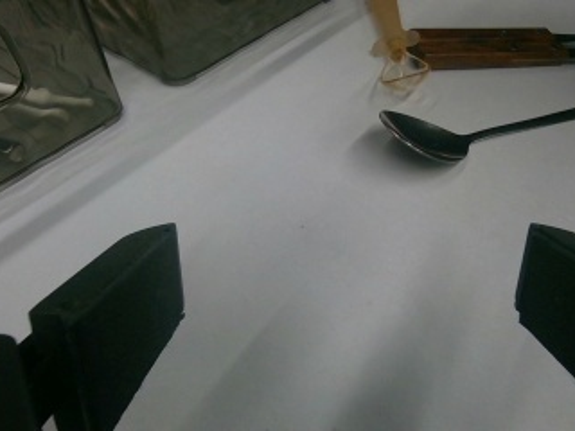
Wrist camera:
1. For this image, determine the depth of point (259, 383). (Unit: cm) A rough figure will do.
~12 cm
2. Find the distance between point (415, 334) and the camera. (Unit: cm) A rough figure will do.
~13 cm
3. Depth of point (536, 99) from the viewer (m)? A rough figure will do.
~0.21 m
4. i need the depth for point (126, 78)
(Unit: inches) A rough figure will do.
~8 in
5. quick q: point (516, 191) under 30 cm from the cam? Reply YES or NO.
YES
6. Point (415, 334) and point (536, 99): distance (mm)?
~164 mm
